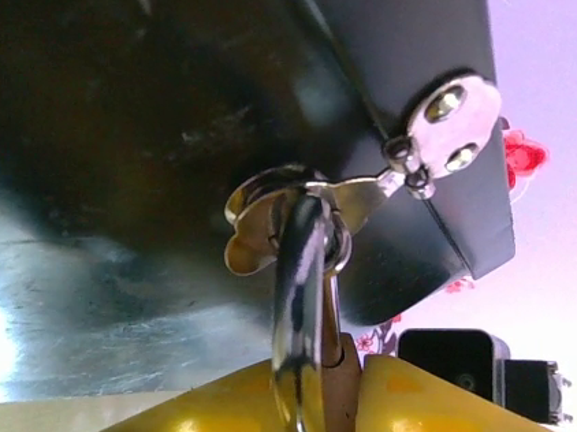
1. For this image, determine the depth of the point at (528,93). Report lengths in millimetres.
573 mm
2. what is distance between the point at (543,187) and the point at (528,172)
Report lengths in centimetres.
2.3 cm
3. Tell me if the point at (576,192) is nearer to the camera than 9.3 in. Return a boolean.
False
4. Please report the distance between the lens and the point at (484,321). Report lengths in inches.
23.1 in
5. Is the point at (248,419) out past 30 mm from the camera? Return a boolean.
True
